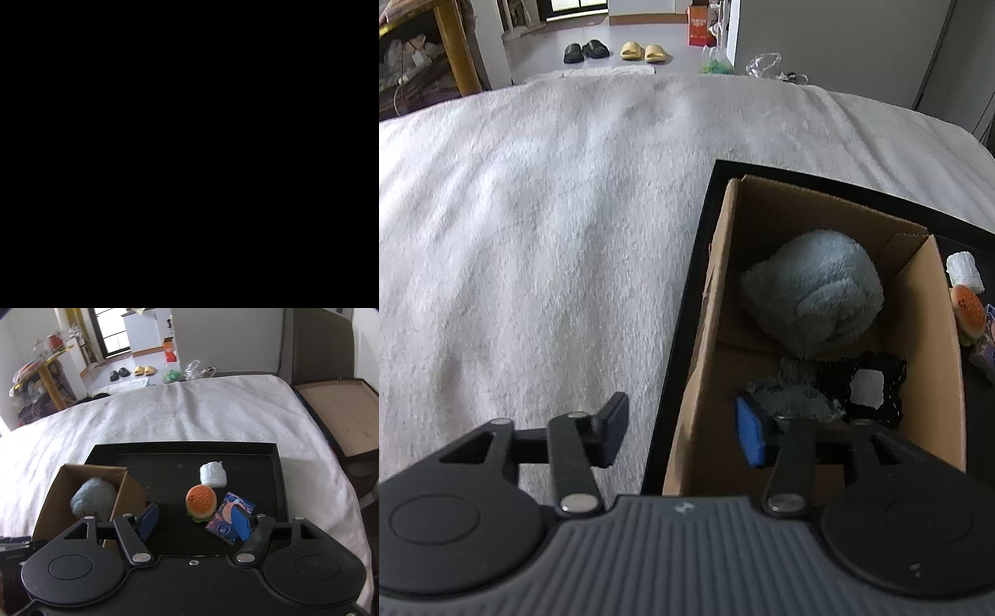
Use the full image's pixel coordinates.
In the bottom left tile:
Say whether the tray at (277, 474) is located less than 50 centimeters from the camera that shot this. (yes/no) yes
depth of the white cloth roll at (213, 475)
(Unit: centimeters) 29.0 centimeters
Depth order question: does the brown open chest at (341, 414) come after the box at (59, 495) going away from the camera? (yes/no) yes
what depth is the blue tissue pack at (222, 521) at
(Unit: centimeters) 25.0 centimeters
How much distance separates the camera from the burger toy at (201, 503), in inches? 10.3 inches
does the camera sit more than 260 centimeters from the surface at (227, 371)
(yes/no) no
